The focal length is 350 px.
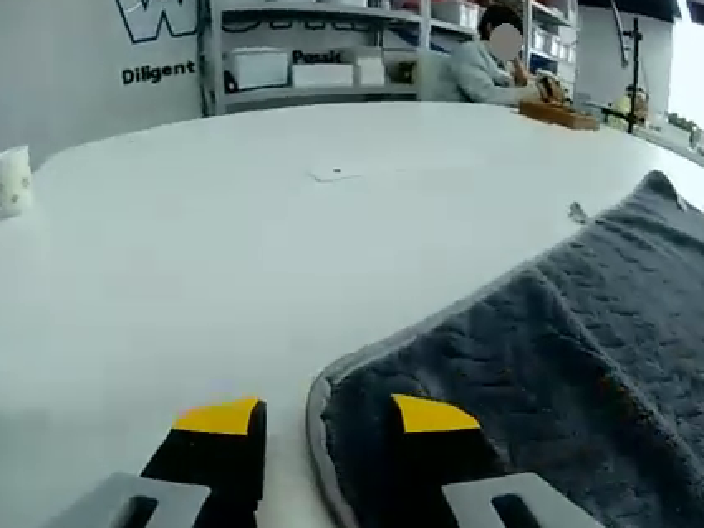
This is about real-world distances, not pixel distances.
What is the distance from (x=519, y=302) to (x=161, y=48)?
259.1cm

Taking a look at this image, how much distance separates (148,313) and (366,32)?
3124mm

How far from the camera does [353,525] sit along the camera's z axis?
0.306ft

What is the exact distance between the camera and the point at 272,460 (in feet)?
0.384

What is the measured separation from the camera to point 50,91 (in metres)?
1.426

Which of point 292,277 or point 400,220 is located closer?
point 292,277

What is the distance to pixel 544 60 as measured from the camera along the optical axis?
11.262 feet

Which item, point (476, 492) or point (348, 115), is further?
point (348, 115)

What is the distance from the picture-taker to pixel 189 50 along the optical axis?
6.262 ft

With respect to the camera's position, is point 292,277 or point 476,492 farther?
point 292,277

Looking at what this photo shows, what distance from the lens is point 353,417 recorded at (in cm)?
13.1

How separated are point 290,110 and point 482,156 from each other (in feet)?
1.829

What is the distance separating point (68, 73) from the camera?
1.467 meters

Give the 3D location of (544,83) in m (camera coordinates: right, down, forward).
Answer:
(0.862, -0.765, 1.215)

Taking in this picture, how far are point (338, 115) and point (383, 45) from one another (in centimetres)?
244.7

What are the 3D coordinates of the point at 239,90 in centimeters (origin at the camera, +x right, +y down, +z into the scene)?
(-69.1, -108.8, 191.7)

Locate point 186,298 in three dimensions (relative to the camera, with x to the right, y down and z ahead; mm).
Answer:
(-100, 22, 196)

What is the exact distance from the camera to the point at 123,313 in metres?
0.179

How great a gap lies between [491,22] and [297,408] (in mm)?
1989

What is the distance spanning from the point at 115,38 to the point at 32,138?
878 mm

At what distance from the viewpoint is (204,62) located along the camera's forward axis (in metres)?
1.986

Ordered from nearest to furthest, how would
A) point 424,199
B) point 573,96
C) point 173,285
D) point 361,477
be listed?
point 361,477 < point 173,285 < point 424,199 < point 573,96

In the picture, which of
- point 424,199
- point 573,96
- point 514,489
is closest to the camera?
point 514,489
